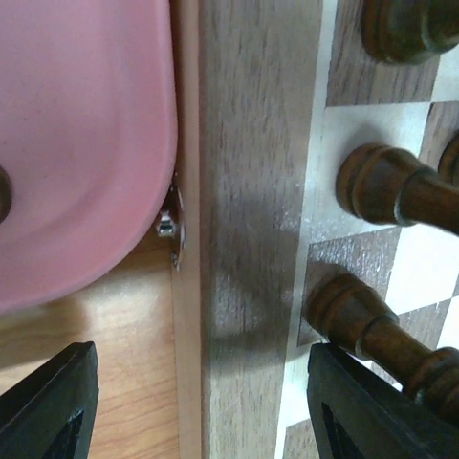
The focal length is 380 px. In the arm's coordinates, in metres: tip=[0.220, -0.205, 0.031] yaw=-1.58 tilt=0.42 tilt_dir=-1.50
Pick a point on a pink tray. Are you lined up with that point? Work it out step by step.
Pink tray: pixel (54, 88)
Where the gripper would land: (204, 366)
Error right in the image ≈ -0.026 m
Error up in the image ≈ 0.066 m
Image right, in the arm's axes = (cos(yaw), sin(yaw)) = (cos(-1.58), sin(-1.58)) = (-0.009, -1.000)
Image up, in the arm's axes = (-sin(yaw), cos(yaw)) = (1.000, -0.009)
Move = error right × image right + error up × image up = -0.026 × (-0.009, -1.000) + 0.066 × (1.000, -0.009) = (0.066, 0.025) m
New position = tip + move = (0.220, -0.205) + (0.066, 0.025) = (0.286, -0.180) m
Length of the move = √(0.066² + 0.025²) = 0.071 m
Lined up (within 0.02 m)? 0.071 ≥ 0.02, so no
